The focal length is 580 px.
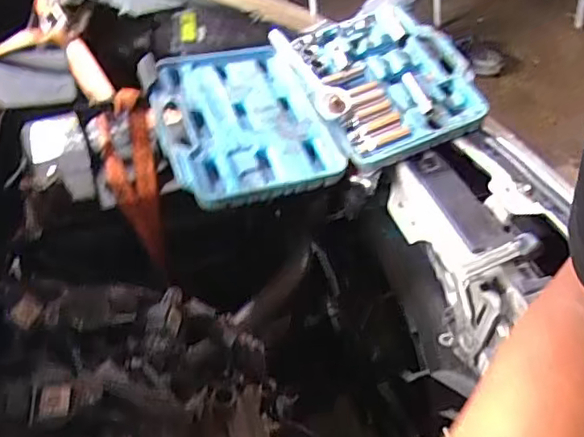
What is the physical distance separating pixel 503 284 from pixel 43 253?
1.790ft

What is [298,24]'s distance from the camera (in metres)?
0.910

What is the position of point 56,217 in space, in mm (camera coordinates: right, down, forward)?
(-280, -2, 696)

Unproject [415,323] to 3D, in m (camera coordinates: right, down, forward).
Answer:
(0.147, 0.125, 0.693)

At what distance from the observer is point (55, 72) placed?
834 millimetres

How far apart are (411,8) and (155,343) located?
176.9 cm

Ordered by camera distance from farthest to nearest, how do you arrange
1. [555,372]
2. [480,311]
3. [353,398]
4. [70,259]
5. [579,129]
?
[579,129]
[353,398]
[70,259]
[480,311]
[555,372]

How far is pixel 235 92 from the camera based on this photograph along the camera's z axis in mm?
734

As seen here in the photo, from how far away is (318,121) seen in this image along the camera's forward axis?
2.293 feet

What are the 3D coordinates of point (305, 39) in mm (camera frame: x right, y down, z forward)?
(19, -253, 797)

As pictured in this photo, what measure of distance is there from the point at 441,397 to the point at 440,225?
0.201 meters

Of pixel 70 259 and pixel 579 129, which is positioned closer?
pixel 70 259

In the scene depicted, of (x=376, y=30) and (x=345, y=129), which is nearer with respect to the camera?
(x=345, y=129)

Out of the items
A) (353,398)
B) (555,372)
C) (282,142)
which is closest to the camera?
(555,372)

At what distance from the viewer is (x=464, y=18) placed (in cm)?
267.5

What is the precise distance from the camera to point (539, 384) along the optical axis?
1.144 feet

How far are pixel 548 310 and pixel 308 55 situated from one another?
502mm

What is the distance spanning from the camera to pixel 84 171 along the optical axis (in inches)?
27.88

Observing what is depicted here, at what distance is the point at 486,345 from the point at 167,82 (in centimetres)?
47.3

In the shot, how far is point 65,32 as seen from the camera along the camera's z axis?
801 millimetres

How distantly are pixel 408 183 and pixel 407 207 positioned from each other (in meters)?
0.031

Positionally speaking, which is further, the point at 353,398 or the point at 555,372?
the point at 353,398

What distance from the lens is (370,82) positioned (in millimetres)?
731
